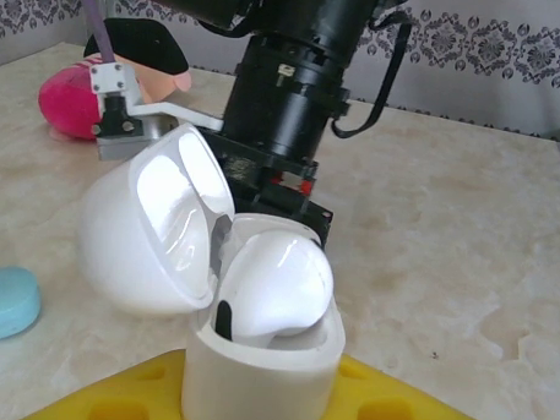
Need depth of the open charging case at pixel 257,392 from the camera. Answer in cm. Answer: 5.8
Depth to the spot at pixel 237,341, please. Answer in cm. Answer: 6.3
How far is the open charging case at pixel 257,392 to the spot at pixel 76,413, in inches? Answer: 1.0
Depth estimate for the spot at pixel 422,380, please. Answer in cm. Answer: 28.0
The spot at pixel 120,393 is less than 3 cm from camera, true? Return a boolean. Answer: false
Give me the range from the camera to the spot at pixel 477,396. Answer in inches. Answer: 10.9
